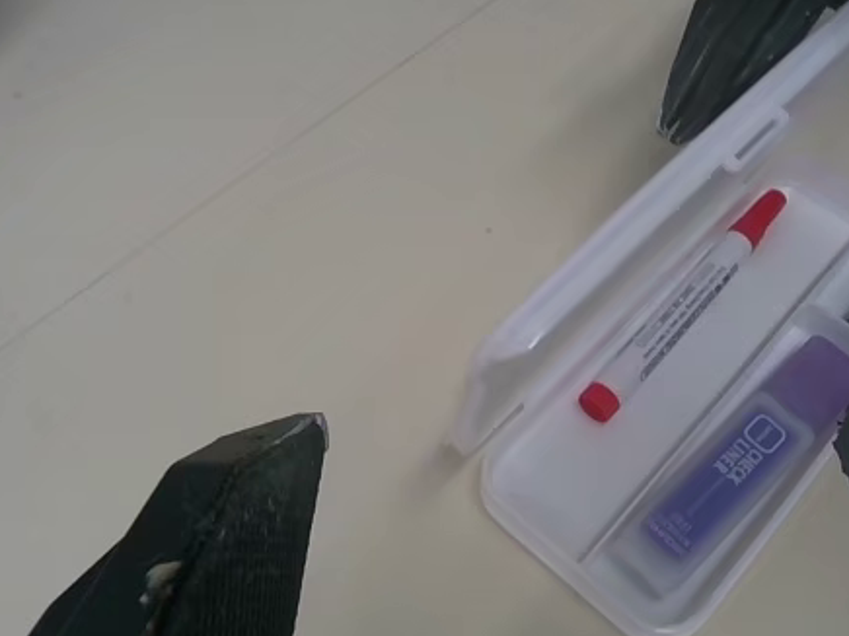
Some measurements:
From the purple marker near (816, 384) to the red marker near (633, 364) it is 6.2 centimeters.
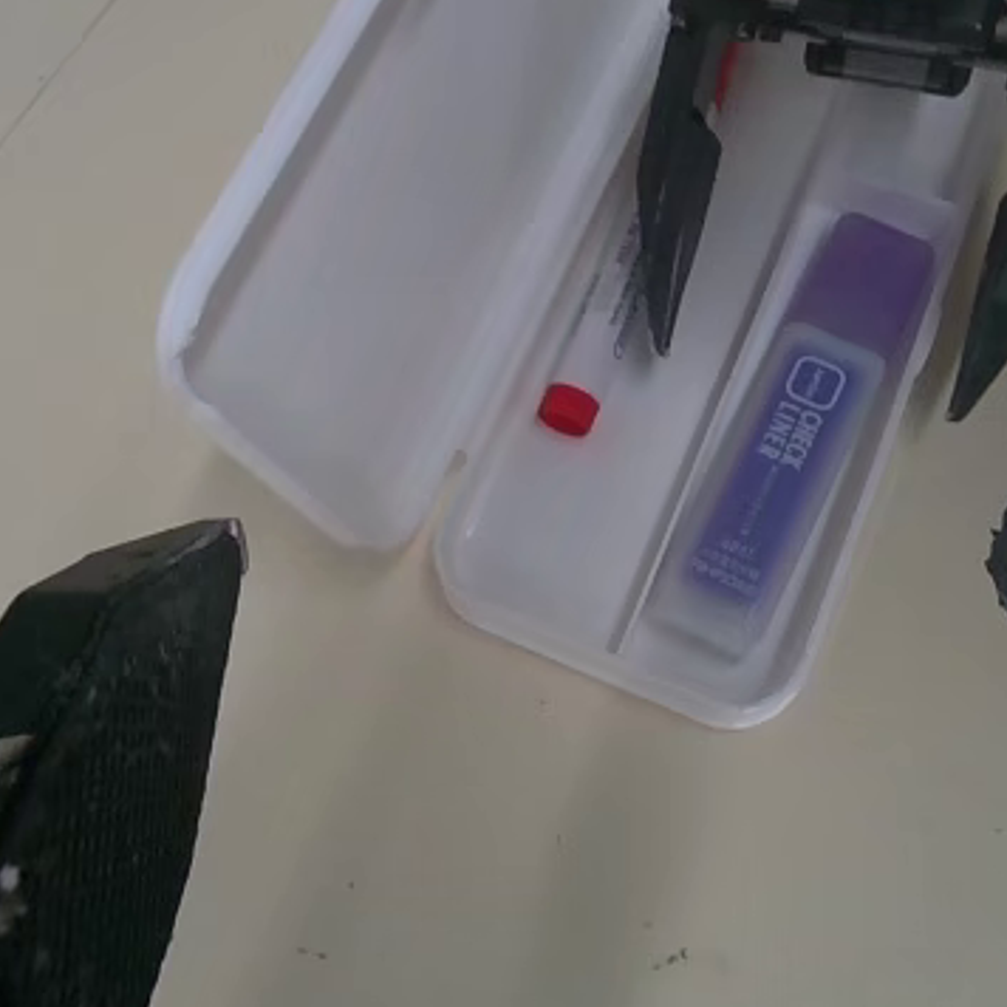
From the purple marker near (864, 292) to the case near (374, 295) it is 11.4 centimeters.
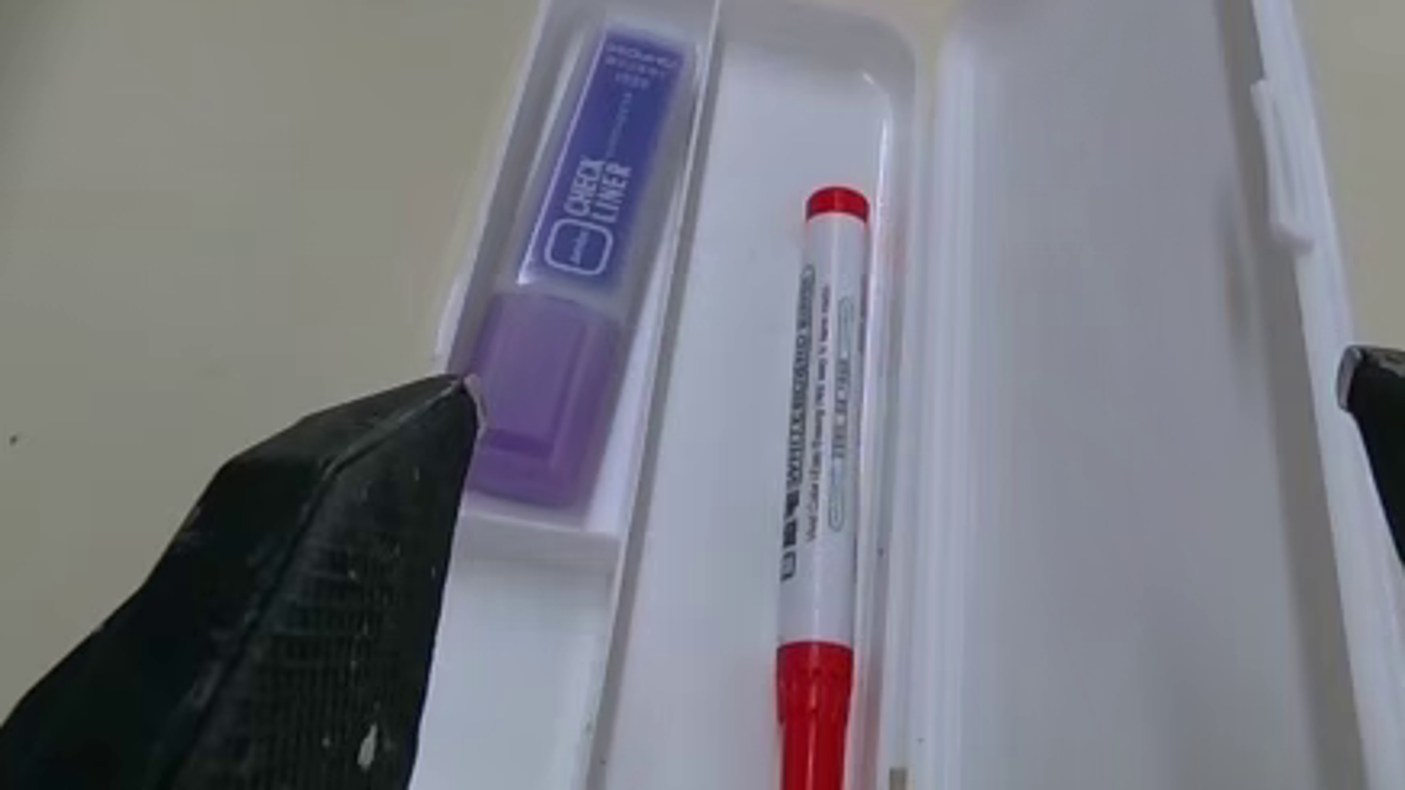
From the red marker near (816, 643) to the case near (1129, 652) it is 5.8 centimeters.
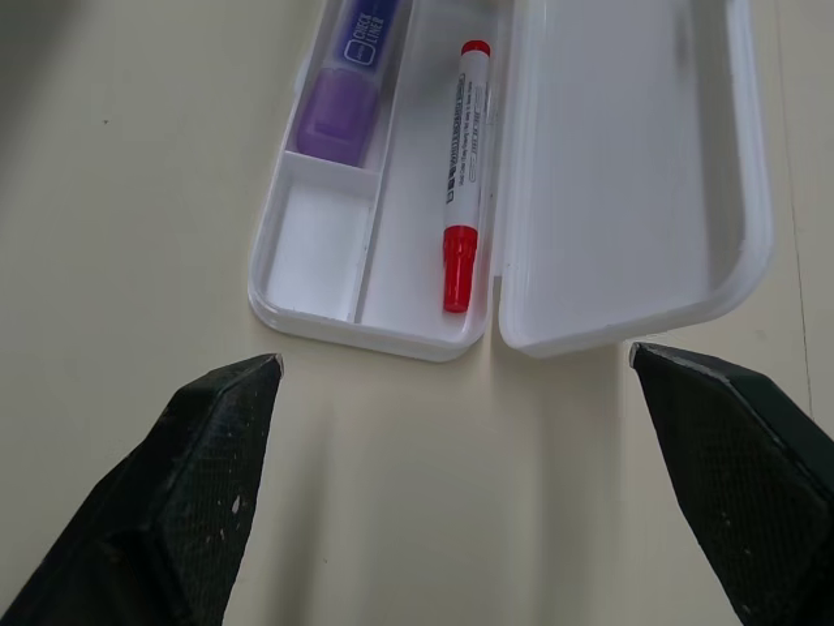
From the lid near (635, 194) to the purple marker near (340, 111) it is 11.3 centimeters.
